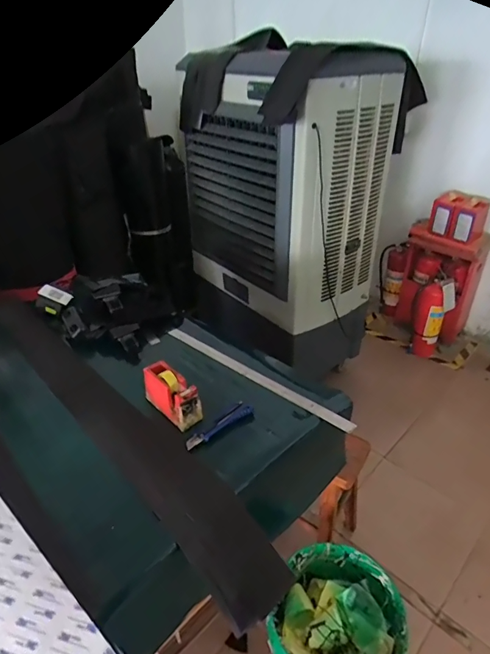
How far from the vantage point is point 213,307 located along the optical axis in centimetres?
210.5

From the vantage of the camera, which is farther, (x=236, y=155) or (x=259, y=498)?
(x=236, y=155)

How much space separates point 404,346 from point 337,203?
3.462ft

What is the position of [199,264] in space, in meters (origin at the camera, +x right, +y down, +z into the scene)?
(-0.221, -0.304, 2.086)

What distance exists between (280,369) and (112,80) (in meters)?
1.641

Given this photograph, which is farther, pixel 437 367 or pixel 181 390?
pixel 437 367

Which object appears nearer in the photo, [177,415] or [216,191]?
[177,415]

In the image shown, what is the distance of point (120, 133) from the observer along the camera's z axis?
76.92 inches

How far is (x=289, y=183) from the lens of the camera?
1.446 metres

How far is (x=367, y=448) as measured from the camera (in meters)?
1.218

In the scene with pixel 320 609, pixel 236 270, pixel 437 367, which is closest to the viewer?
pixel 320 609

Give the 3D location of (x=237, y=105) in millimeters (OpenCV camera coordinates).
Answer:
(-25, -783, 1518)

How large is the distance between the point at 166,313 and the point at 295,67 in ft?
2.652

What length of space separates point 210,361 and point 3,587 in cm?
60.0

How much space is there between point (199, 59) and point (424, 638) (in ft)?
6.575

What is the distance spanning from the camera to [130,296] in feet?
3.920

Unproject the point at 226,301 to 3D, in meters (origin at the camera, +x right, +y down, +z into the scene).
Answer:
(-0.087, -0.121, 2.006)

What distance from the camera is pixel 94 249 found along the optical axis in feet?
6.784

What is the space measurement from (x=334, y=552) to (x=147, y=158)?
1765mm

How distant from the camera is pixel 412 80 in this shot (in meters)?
1.635

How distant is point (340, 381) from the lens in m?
2.095

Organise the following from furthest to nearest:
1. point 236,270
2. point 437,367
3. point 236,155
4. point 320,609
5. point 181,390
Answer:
1. point 437,367
2. point 236,270
3. point 236,155
4. point 320,609
5. point 181,390

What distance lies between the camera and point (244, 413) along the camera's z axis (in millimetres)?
835
